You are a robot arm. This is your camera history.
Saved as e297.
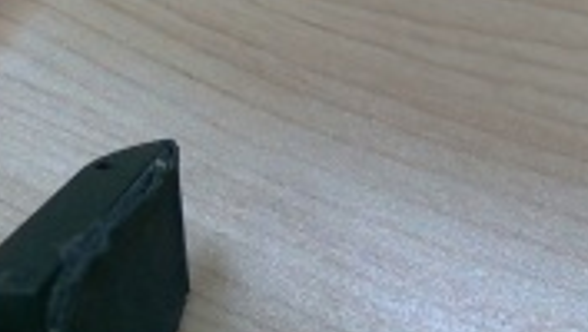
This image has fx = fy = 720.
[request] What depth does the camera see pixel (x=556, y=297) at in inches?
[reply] around 4.0 inches
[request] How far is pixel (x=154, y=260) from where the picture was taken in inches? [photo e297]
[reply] around 3.3 inches
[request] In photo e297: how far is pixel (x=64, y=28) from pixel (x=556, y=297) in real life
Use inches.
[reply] around 3.8 inches
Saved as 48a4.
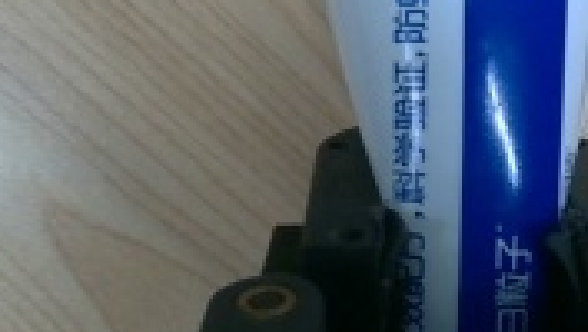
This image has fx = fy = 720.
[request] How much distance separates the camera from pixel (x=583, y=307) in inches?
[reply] around 2.8 inches
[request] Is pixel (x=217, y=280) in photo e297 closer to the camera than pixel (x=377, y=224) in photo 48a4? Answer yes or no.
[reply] no
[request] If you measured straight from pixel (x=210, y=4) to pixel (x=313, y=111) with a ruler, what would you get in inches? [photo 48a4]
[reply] around 1.0 inches
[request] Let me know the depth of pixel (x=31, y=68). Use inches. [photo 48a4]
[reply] around 5.3 inches
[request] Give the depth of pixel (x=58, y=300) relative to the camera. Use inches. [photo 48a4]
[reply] around 5.5 inches
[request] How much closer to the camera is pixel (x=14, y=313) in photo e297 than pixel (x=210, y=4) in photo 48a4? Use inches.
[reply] 2.5 inches
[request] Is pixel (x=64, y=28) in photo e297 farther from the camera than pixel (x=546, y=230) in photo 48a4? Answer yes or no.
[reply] yes
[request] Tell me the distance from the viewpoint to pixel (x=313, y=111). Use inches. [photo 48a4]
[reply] around 5.0 inches
